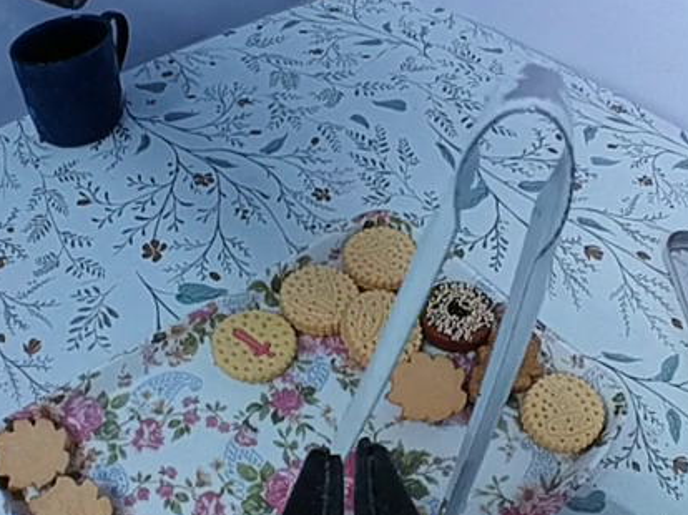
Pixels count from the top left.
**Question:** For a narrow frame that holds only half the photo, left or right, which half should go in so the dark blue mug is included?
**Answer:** left

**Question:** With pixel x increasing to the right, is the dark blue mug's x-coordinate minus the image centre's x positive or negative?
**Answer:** negative

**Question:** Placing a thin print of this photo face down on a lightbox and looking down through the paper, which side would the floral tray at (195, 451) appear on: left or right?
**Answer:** right

